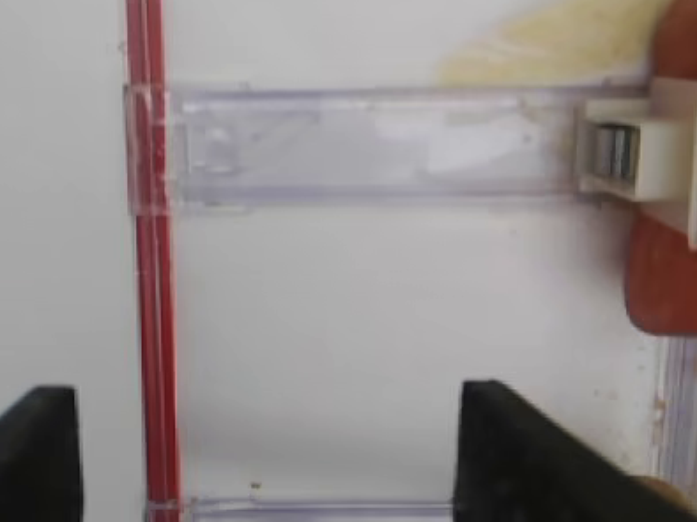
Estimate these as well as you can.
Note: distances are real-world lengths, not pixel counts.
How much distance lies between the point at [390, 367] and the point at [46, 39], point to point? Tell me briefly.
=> roughly 0.147m
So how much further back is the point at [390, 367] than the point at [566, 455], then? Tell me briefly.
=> The point at [390, 367] is 0.185m farther back.
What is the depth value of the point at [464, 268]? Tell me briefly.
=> Looks like 0.276m.
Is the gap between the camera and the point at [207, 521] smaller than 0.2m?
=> No.
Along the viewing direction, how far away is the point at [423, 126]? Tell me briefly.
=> The camera is 0.264m from the point at [423, 126].
